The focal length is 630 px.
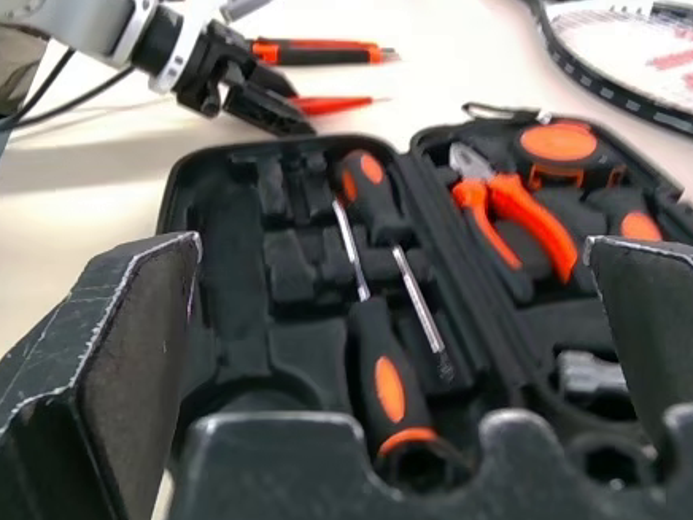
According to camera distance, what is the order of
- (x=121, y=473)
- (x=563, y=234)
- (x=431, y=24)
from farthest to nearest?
(x=431, y=24)
(x=563, y=234)
(x=121, y=473)

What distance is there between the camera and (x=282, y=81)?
465 millimetres

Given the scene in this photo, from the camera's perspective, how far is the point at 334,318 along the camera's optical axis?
30.4 centimetres

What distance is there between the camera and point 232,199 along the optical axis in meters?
0.383

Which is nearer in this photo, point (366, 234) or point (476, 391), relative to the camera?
point (476, 391)

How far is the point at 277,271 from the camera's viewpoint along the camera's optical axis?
0.310 meters

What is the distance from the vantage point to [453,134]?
0.418 meters

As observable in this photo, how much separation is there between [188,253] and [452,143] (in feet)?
1.110

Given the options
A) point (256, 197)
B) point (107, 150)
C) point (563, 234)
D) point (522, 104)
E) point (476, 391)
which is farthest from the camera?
point (522, 104)

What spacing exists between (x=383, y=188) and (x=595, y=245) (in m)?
0.265

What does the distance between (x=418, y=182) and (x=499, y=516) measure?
0.333 m

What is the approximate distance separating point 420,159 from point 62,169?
0.787ft

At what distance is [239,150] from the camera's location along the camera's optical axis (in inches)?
15.44

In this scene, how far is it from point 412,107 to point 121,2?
0.230 metres

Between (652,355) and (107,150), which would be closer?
(652,355)

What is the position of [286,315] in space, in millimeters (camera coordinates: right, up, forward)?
(-28, -26, 304)

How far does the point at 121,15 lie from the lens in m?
0.391

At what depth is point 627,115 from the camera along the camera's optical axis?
19.67 inches

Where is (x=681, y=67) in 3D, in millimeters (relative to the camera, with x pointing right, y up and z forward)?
(308, 177, 565)

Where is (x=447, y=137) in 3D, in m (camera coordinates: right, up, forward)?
(0.068, 0.082, 0.417)

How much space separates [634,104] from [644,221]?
0.205 metres

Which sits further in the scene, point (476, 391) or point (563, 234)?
point (563, 234)

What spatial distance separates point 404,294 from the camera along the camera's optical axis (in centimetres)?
30.8
